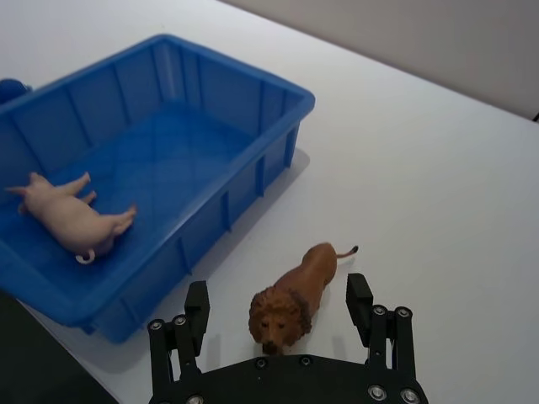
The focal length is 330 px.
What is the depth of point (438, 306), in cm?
24.0
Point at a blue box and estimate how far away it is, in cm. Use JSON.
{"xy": [182, 130], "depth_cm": 33.9}
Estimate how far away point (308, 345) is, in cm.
21.5
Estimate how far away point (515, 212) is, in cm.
30.8
